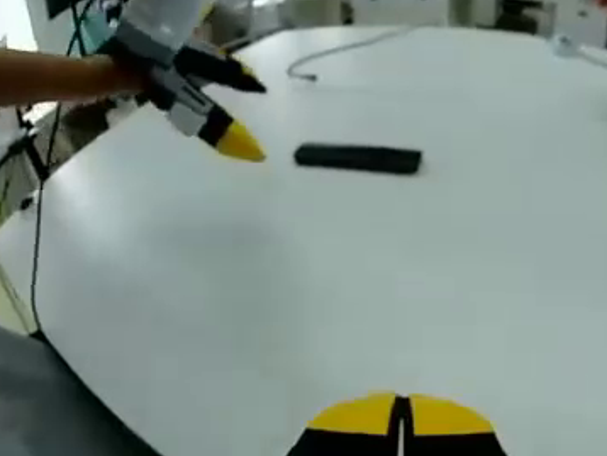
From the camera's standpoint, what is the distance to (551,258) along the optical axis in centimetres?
24.0

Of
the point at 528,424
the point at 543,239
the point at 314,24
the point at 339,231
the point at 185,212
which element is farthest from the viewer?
the point at 314,24

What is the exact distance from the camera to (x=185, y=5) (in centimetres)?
23.0

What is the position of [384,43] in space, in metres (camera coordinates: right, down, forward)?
(0.188, -0.485, 0.833)

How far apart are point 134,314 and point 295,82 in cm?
54.9

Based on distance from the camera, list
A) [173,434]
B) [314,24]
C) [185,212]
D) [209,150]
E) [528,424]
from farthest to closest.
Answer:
[314,24]
[209,150]
[185,212]
[173,434]
[528,424]

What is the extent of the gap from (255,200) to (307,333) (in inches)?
7.32

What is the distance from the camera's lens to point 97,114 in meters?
1.890

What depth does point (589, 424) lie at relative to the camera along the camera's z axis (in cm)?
14.1

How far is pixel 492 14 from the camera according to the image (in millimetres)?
2786

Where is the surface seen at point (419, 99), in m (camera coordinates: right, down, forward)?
(0.175, -0.204, 0.515)

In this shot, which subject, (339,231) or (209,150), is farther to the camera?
(209,150)

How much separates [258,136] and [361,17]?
98.06 inches

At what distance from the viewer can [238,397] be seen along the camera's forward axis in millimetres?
228

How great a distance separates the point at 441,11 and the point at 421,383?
2.654 m

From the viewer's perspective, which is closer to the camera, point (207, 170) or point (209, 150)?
point (207, 170)

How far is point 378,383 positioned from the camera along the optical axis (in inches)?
8.33

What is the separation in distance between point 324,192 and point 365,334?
0.587ft

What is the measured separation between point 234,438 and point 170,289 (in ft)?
0.528

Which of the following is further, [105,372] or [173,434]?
[105,372]

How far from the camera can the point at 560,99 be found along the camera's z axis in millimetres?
446

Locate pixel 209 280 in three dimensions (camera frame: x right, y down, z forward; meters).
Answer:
(-0.087, 0.047, 0.319)

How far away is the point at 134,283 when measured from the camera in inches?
13.40
